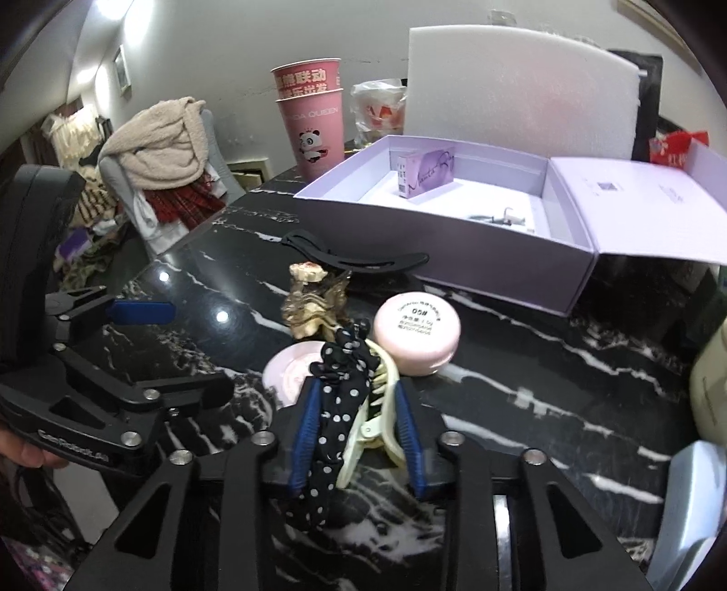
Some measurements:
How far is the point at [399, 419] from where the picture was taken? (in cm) Somewhere near 9.7 centimeters.
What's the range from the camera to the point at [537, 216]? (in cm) Somewhere near 25.2 centimeters.
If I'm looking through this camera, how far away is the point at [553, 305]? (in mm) Roughly 163 millimeters from the viewpoint.
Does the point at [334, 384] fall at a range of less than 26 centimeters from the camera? Yes
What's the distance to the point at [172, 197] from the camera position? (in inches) Its depth is about 26.6 inches.
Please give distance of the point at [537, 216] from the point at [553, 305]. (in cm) Roughly 14.7 centimeters in a straight line.
